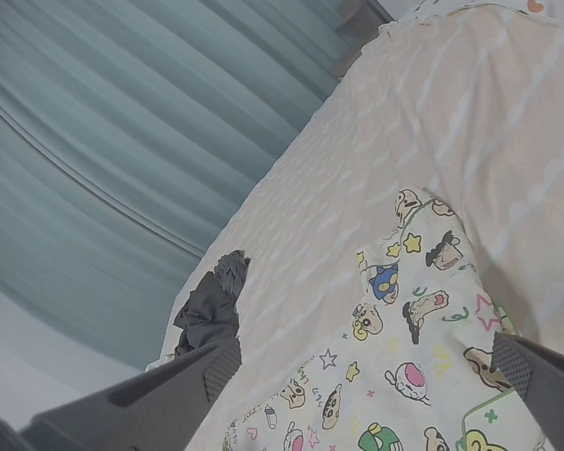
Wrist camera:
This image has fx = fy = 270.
Which is closest to the camera between the surface at [400, 302] and the surface at [256, 259]?
[A] the surface at [256, 259]
[B] the surface at [400, 302]
[B] the surface at [400, 302]
Which is closest to the camera between the surface at [346, 310] and the surface at [503, 269]?
[A] the surface at [346, 310]
[B] the surface at [503, 269]
[B] the surface at [503, 269]
Which is closest to the camera between the surface at [383, 380] and the surface at [527, 274]?
[A] the surface at [527, 274]
[B] the surface at [383, 380]
[A] the surface at [527, 274]
In this photo, does the surface at [231, 24] lie less than 2000 millimeters from the point the shot was taken from?
[A] Yes
[B] No
[A] Yes
The surface at [383, 380] from the surface at [346, 310], distance?
[A] 187 millimeters
[B] 113 millimeters
[B] 113 millimeters
How far apart, point to point, are the surface at [400, 302] and the surface at [231, 24]?
[A] 1519 millimeters
[B] 904 millimeters
[A] 1519 millimeters
What is the direct line distance between the surface at [503, 269] and the surface at [256, 259]?
[A] 957 millimeters
[B] 1383 millimeters
[C] 459 millimeters
[D] 663 millimeters
[D] 663 millimeters
